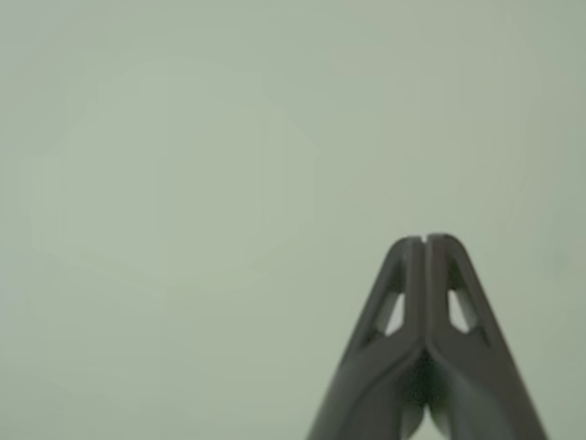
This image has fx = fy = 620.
**How do the surface at (x=165, y=283) and the surface at (x=472, y=128) compare, which is closer to the camera? Answer in a sentence.**
Pretty sure it's the surface at (x=472, y=128).

**Say the depth of the surface at (x=157, y=258). Roughly is fine. Answer in a sentence.**
I'd say 70 cm.

**Could you check which is nearer to the camera, the surface at (x=581, y=38) or the surface at (x=159, y=151)? Tell me briefly.**
the surface at (x=581, y=38)

